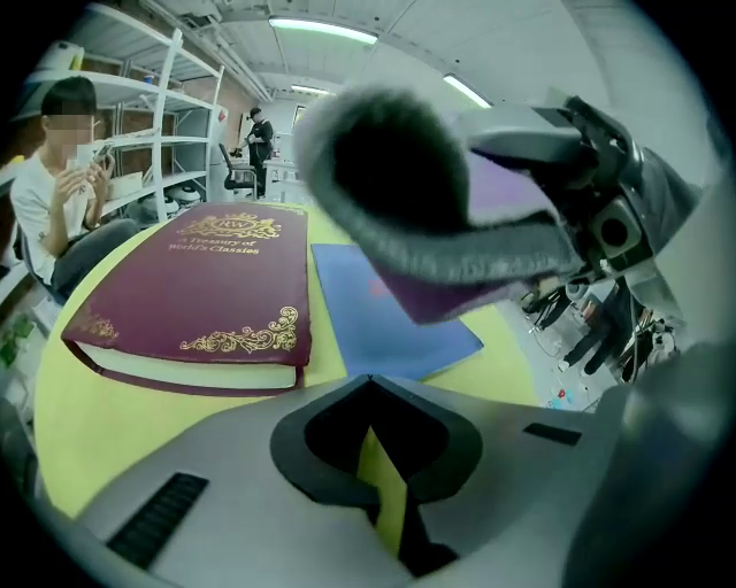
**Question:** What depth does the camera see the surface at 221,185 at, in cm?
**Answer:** 210.0 centimeters.

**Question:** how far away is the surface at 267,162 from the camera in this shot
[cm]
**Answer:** 126.5 centimeters.

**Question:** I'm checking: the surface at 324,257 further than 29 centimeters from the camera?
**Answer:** No.

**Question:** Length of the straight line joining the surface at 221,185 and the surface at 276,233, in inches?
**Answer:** 137.5 inches.

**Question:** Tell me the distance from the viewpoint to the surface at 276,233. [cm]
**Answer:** 15.1 centimeters.

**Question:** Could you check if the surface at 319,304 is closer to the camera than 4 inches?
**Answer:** No.

